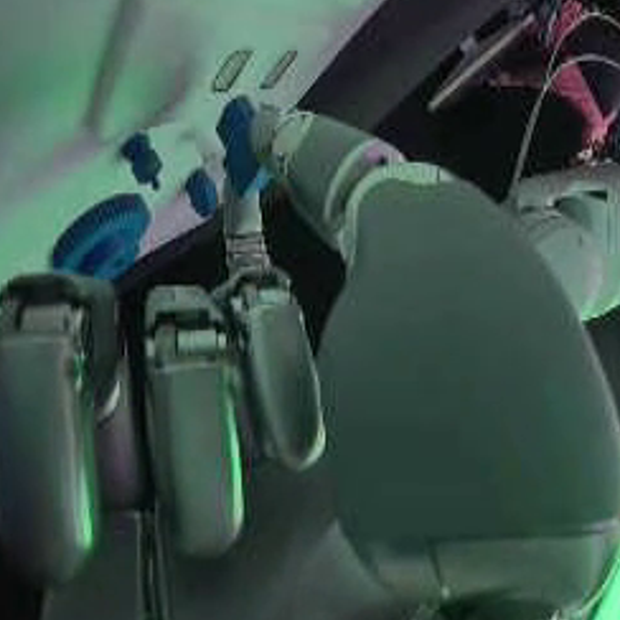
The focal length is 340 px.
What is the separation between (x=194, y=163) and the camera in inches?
8.10

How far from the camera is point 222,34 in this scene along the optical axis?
4.24 inches

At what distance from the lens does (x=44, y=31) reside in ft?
0.194

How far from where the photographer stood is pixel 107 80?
89 millimetres

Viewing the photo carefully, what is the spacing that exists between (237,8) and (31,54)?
70mm

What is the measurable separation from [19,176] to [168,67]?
0.062m

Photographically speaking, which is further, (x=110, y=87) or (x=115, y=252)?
(x=115, y=252)

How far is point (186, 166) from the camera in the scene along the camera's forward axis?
20.0 centimetres

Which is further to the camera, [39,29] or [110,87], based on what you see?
[110,87]

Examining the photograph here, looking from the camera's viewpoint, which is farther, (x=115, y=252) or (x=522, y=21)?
(x=522, y=21)

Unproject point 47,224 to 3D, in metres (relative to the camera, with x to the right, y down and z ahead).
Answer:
(-0.121, -0.027, 0.131)

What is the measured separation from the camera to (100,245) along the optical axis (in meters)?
0.169

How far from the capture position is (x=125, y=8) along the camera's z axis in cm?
7.2

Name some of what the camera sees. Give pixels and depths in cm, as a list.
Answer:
- gear (113, 237): 17.1 cm

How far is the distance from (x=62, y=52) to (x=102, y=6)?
0.015 m

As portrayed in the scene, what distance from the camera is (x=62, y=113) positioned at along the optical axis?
87 millimetres

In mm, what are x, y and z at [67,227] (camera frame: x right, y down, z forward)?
(-124, -30, 149)

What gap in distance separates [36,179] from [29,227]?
2.9 cm
